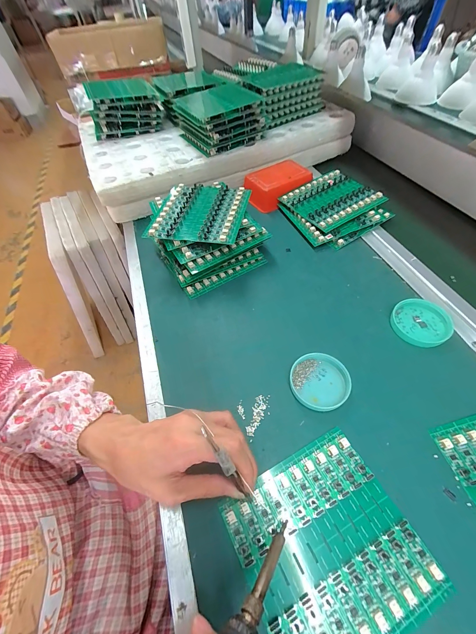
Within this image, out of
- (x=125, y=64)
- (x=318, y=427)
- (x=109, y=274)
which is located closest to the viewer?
(x=318, y=427)

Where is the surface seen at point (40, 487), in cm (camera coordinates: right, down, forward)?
(-19.6, 16.8, 26.0)

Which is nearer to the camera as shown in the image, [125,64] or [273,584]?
[273,584]

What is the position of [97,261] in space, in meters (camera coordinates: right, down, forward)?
(-0.476, -0.187, 0.892)

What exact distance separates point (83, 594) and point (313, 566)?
0.231m

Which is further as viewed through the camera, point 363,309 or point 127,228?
point 127,228

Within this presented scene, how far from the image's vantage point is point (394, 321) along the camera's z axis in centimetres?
34.7

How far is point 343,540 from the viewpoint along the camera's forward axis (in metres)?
0.222

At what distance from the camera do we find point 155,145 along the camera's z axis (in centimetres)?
55.6

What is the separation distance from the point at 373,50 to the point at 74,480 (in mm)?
1750

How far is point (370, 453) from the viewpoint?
258 mm

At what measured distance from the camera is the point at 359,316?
13.91 inches

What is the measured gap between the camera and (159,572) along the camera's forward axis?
320 millimetres

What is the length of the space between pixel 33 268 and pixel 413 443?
2.247 m

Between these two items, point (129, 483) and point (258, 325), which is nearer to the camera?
point (129, 483)

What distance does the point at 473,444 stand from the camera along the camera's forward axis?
0.255 meters

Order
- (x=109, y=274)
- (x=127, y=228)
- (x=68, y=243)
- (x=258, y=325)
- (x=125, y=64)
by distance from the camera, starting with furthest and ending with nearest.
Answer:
(x=125, y=64)
(x=109, y=274)
(x=68, y=243)
(x=127, y=228)
(x=258, y=325)

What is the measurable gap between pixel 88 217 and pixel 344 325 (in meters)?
0.919

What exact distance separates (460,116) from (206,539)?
1.094m

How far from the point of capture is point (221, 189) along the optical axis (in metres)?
0.428

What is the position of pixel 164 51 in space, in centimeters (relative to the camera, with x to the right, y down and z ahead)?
(-30.7, -110.3, 109.4)

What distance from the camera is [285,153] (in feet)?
1.834

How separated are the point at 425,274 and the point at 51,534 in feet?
1.750
